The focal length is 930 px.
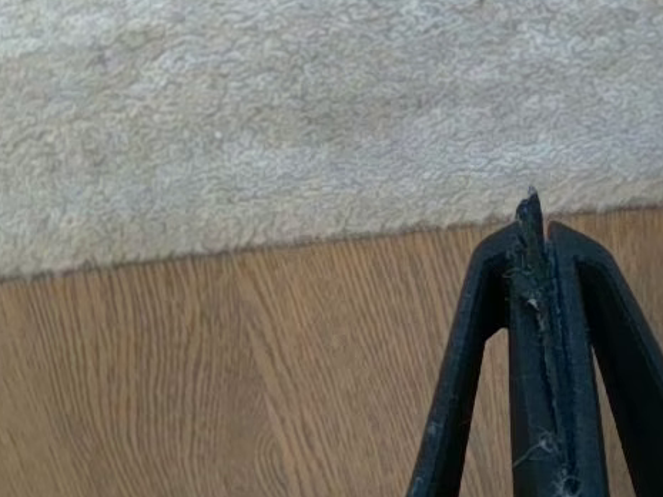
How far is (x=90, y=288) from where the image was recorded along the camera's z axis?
0.54m

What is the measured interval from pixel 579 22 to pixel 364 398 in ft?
0.78

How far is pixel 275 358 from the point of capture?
53.3 centimetres

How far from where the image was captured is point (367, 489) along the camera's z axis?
555 mm

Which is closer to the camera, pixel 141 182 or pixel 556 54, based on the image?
pixel 556 54

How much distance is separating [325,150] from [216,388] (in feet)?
0.53

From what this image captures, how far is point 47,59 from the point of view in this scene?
19.14 inches

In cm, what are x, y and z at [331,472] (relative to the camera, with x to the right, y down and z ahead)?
(0.2, 13.4, 55.5)

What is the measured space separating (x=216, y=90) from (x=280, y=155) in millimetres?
44

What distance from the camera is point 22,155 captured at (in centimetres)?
50.7

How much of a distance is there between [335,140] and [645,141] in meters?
0.15

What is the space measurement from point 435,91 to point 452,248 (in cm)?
8.5

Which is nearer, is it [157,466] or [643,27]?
[643,27]

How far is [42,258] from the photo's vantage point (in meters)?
0.53

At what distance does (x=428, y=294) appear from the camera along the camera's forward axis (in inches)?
19.86

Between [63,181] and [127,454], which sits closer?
[63,181]

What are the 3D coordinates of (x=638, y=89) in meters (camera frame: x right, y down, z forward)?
(0.150, -0.078, 0.440)

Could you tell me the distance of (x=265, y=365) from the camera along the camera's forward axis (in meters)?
0.54

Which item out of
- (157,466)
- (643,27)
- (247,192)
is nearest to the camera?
(643,27)

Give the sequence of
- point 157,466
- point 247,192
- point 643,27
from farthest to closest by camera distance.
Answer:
point 157,466 > point 247,192 > point 643,27

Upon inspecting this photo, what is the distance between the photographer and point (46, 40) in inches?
19.00

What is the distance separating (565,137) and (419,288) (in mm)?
114

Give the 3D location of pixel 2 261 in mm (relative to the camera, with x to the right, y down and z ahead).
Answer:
(-176, 8, 532)
